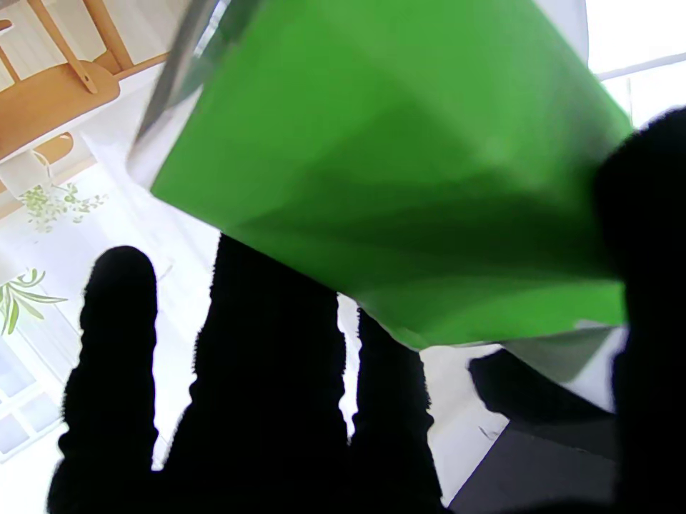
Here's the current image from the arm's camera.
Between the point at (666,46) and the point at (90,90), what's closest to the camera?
the point at (90,90)
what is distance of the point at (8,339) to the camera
approx. 37.4 centimeters
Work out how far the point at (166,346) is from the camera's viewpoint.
approx. 44.3 centimeters
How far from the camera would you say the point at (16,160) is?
approx. 36.6 centimeters
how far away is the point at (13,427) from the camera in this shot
approx. 38.0 centimeters
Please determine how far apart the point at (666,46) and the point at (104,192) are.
approx. 167.9 centimeters
